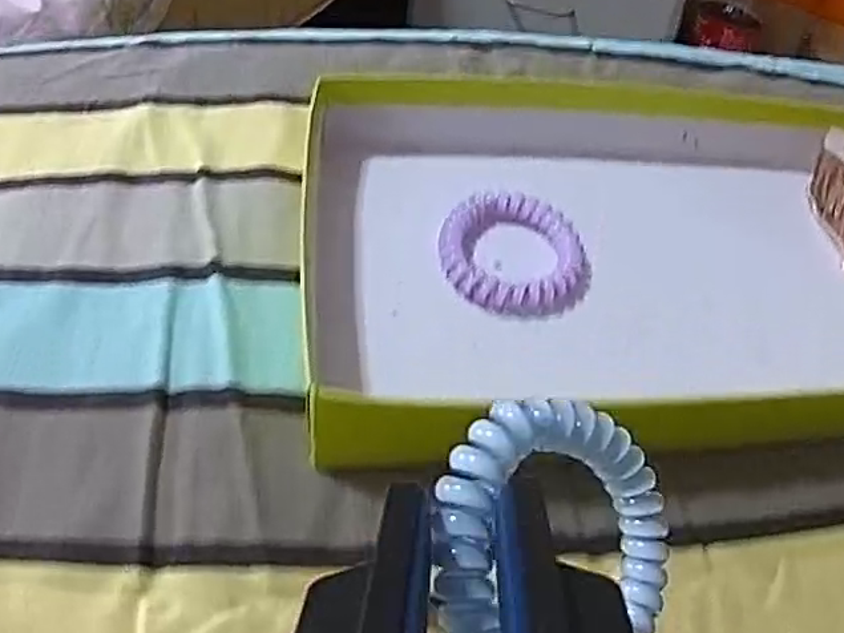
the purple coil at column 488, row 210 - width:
5cm
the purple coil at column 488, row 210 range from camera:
29cm
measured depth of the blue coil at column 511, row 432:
13cm
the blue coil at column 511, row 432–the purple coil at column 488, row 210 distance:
17cm
